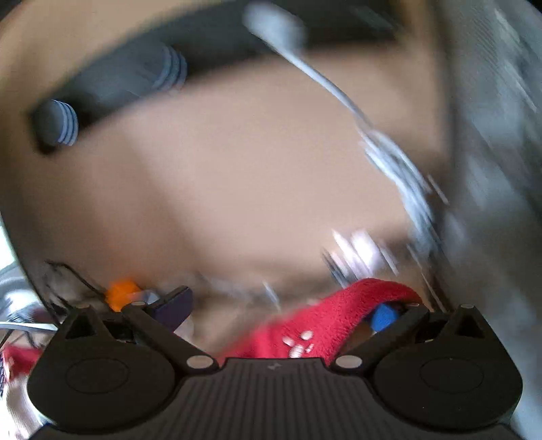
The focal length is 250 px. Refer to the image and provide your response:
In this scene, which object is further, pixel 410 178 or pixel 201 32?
pixel 410 178

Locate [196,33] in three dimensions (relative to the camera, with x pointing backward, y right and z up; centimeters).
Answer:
(-16.3, -6.9, 17.5)

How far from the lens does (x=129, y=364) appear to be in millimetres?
49

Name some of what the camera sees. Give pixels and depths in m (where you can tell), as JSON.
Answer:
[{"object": "white cable", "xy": [338, 94]}, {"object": "case", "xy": [176, 308], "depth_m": 0.106}, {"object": "black power strip", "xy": [112, 88], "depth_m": 0.187}]

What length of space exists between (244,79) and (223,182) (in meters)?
0.113

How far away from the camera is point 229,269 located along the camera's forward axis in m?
0.328

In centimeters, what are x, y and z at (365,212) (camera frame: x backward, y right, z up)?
(-28.7, 10.7, 2.4)

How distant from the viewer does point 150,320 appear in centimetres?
7.5

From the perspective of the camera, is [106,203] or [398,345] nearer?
[398,345]

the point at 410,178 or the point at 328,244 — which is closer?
the point at 410,178

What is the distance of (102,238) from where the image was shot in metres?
0.301

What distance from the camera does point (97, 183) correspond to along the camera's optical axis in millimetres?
258

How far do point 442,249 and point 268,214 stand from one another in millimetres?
208

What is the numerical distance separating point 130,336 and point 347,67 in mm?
268

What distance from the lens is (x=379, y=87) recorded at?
212 mm

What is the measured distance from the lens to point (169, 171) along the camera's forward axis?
258 millimetres

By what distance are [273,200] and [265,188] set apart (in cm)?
1.8

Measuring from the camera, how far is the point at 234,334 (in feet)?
0.946
